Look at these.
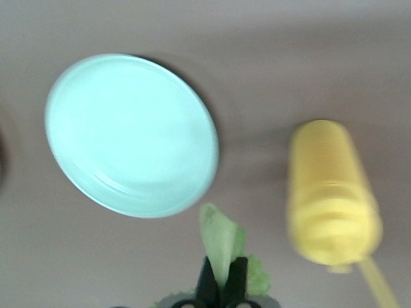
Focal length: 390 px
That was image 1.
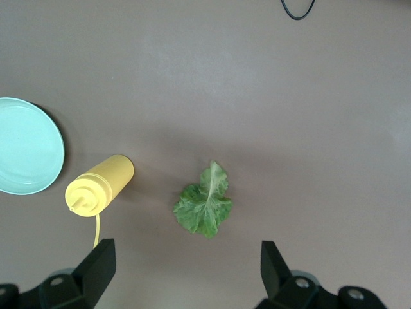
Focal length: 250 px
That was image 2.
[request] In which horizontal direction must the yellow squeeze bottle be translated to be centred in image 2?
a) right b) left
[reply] a
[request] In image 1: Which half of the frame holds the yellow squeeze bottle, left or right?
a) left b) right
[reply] b
